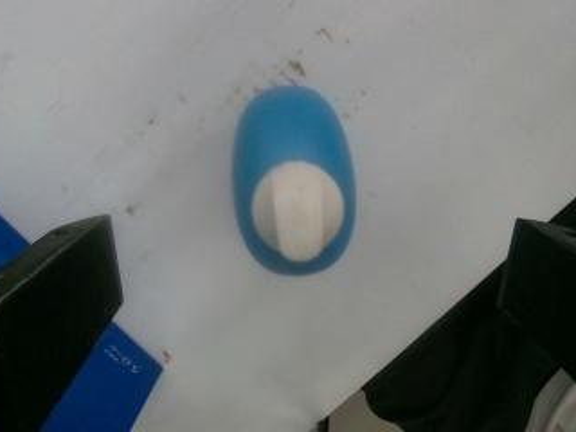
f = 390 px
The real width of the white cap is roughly 3.2 cm.
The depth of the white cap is 13.1 cm.
